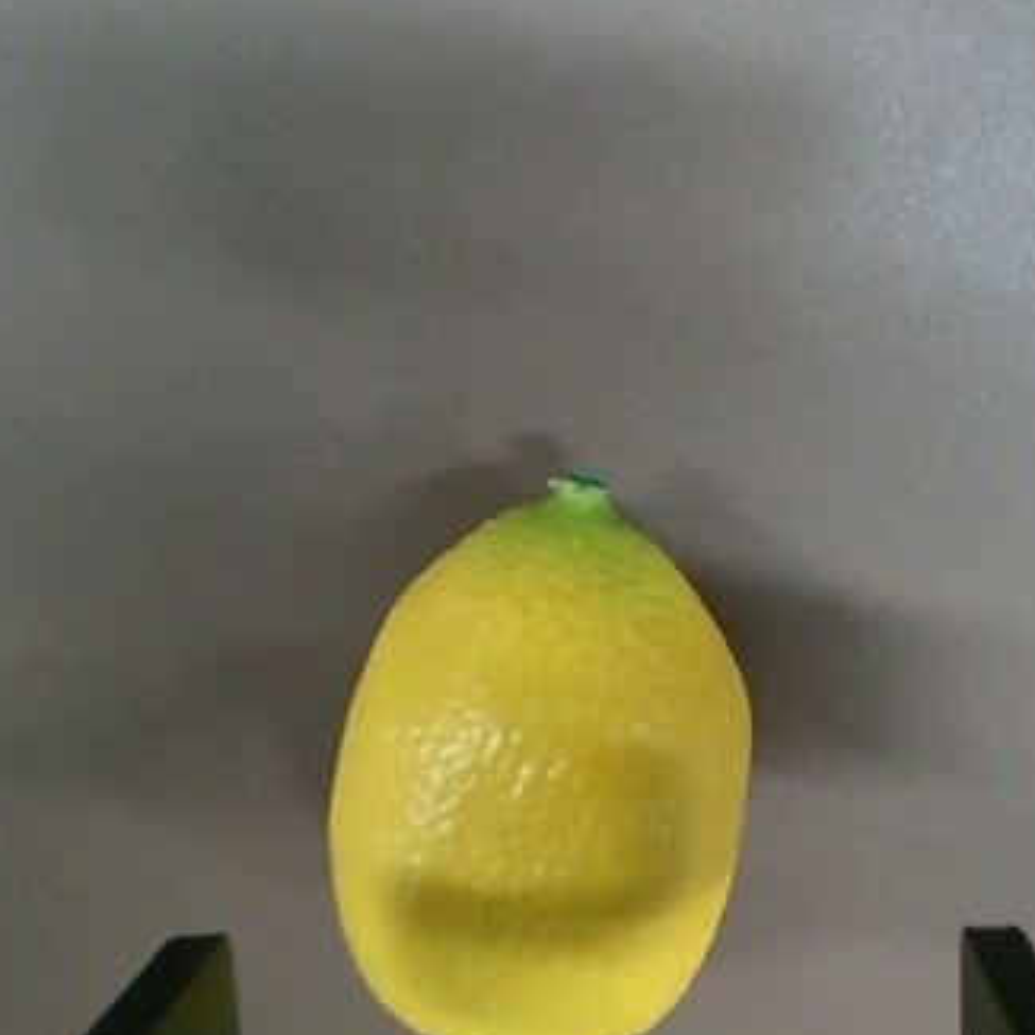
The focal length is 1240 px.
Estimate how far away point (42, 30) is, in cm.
18.9
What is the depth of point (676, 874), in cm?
17.3
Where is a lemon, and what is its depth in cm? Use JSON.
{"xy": [536, 810], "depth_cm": 16.5}
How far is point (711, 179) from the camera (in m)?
0.19
